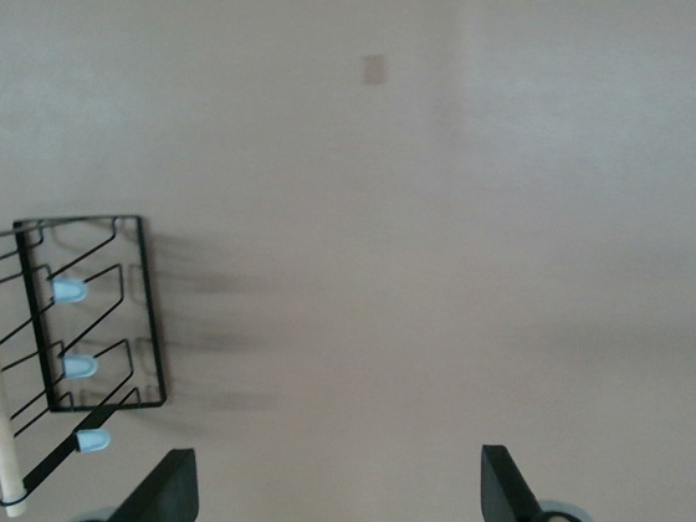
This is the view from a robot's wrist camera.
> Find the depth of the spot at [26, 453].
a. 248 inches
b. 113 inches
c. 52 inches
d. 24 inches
d.
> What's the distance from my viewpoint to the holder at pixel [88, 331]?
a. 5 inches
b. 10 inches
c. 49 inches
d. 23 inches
d.
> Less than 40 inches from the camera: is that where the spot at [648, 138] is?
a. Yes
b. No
a.
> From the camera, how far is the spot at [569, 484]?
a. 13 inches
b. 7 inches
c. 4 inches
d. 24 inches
d.
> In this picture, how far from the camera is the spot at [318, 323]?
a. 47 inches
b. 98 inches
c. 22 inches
c.
